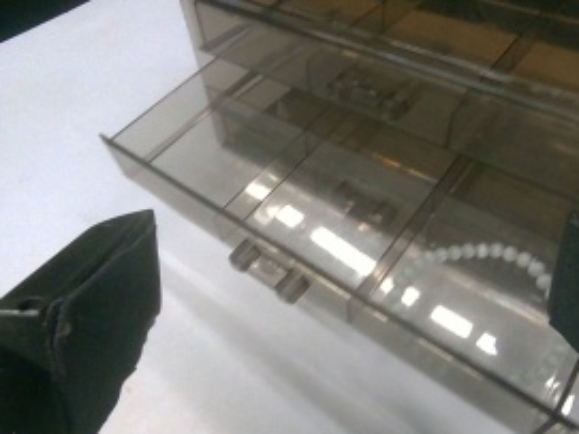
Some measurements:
Taking depth into account, the surface at (x=163, y=411) and the surface at (x=159, y=82) are 26.2 centimetres apart.
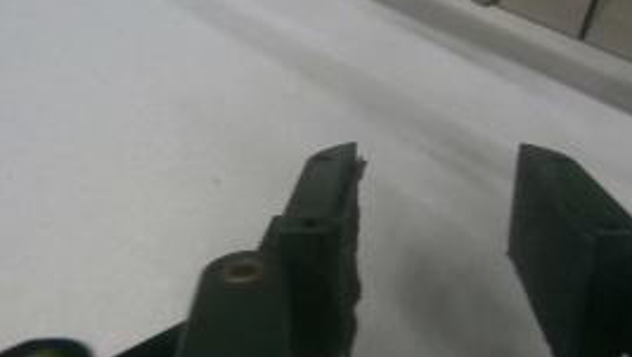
Taking depth into account, the surface at (x=379, y=83) and the surface at (x=304, y=308) are 10.0 centimetres apart.
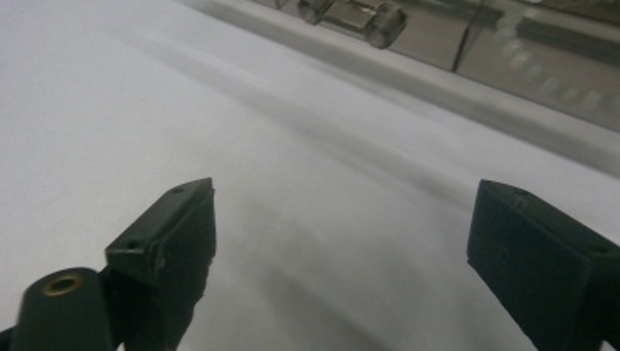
Taking depth into account, the surface at (x=166, y=326) and the surface at (x=420, y=19) are 10.6 centimetres apart.
